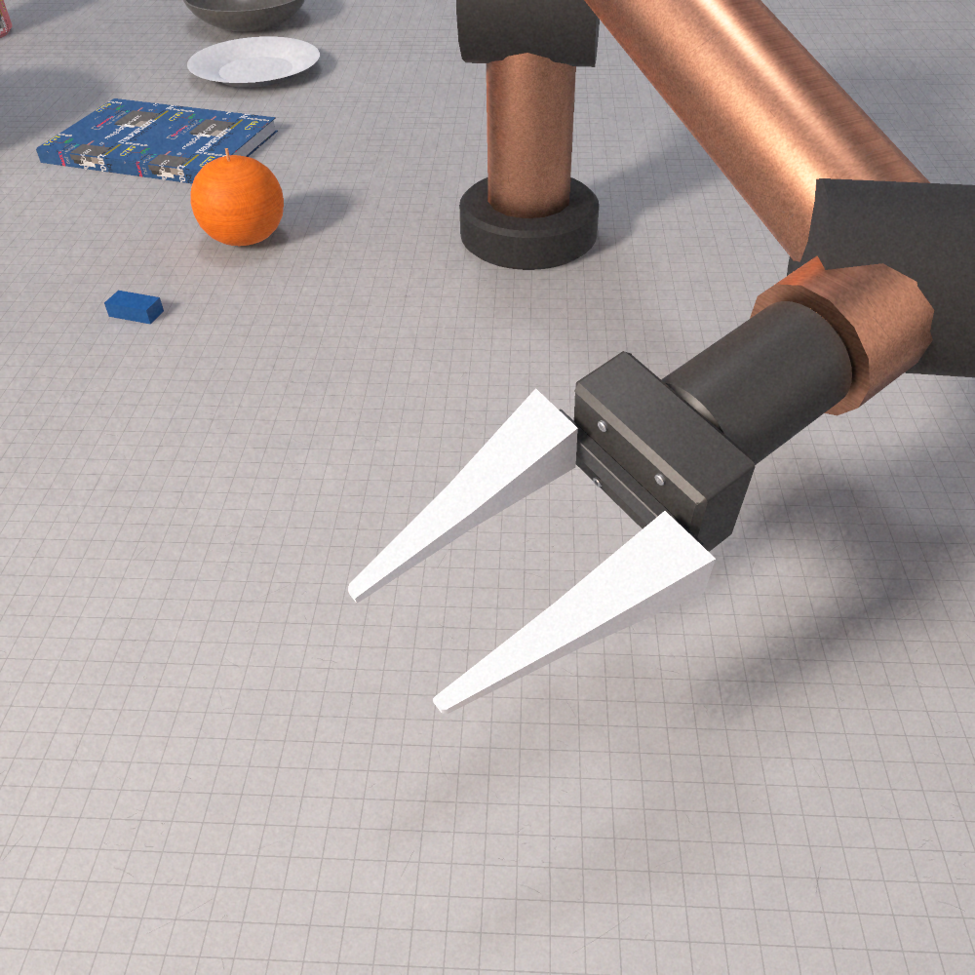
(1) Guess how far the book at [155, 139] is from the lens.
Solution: 92.0 cm
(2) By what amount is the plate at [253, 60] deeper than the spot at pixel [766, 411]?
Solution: 72.4 cm
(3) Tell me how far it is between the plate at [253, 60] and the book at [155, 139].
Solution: 25.5 cm
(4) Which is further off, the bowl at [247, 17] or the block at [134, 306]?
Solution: the bowl
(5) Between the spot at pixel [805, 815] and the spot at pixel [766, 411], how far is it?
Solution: 18.2 cm
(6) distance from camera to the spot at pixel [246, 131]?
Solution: 93.2 cm
